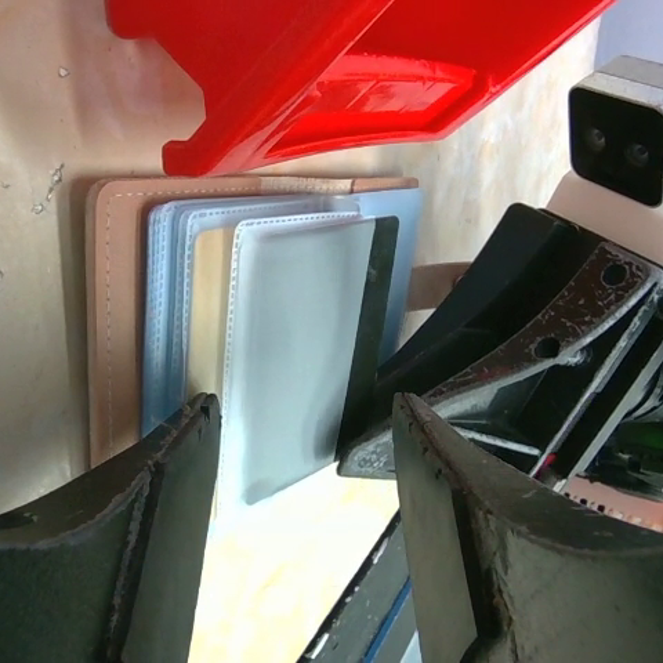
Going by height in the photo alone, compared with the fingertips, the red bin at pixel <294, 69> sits higher.
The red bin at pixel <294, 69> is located 8.5 centimetres from the end effector's fingertips.
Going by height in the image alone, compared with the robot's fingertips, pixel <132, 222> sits higher.
